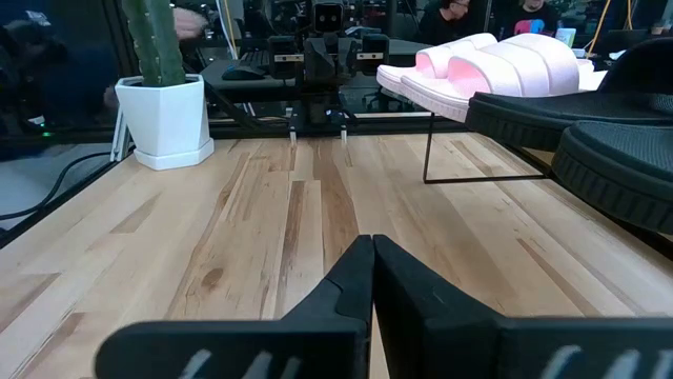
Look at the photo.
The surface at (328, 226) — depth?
about 16.5 inches
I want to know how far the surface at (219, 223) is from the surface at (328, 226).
about 5.4 inches
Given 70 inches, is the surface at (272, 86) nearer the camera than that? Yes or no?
yes
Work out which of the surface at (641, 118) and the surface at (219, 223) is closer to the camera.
the surface at (641, 118)
